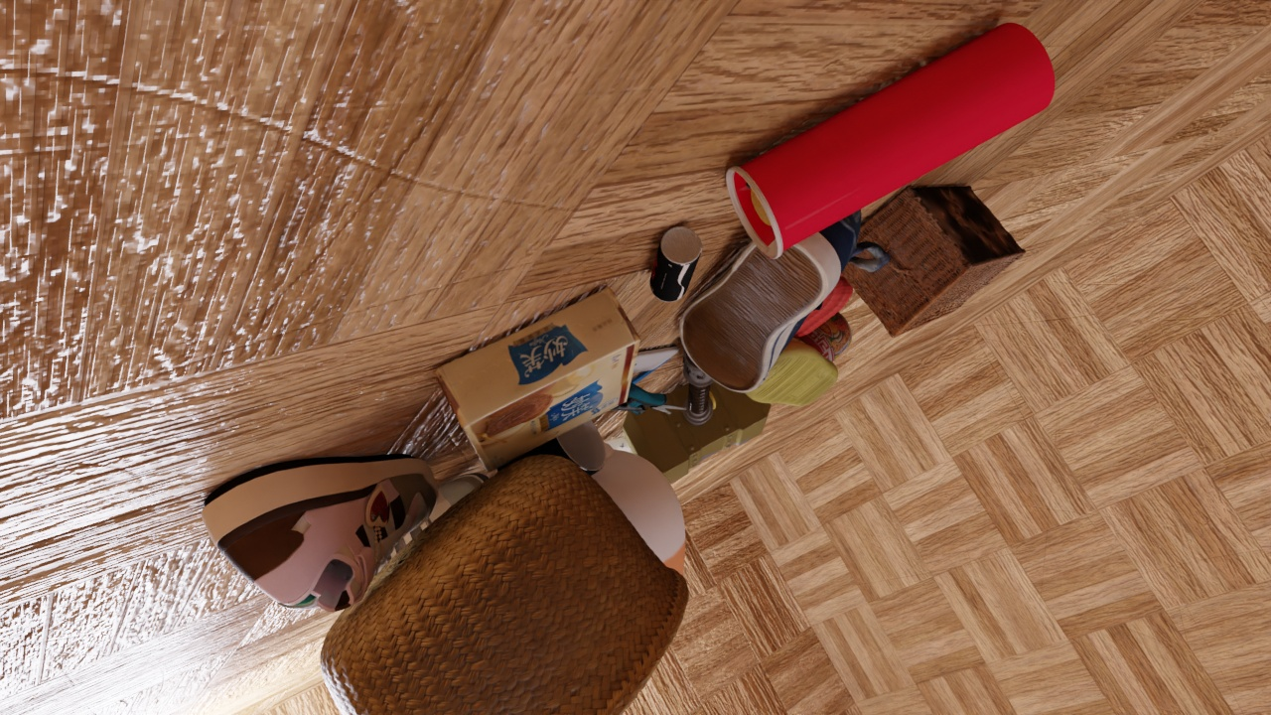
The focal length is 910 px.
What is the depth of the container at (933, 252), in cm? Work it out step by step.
Edge pixels: (865, 303), (984, 204)
Real size across the view ≈ 17.0 cm
Size in pixels = √((984 − 865)² + (303 − 204)²) = 155 px
Depth = focal length × real size ÷ size in pixels = 910 × 17.0 ÷ 155 = 99.8 cm
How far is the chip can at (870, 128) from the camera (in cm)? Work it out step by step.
Edge pixels: (739, 221), (1047, 56)
Real size across the view ≈ 24.2 cm
Size in pixels = √((1047 − 739)² + (221 − 56)²) = 349 px
Depth = focal length × real size ÷ size in pixels = 910 × 24.2 ÷ 349 = 63.1 cm
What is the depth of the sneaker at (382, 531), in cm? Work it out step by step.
Edge pixels: (253, 576), (463, 498)
Real size across the view ≈ 25.1 cm
Size in pixels = √((463 − 253)² + (576 − 498)²) = 224 px
Depth = focal length × real size ÷ size in pixels = 910 × 25.1 ÷ 224 = 102.0 cm
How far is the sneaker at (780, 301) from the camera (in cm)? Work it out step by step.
Edge pixels: (856, 211), (720, 386)
Real size across the view ≈ 21.1 cm
Size in pixels = √((856 − 720)² + (386 − 211)²) = 222 px
Depth = focal length × real size ÷ size in pixels = 910 × 21.1 ÷ 222 = 86.5 cm
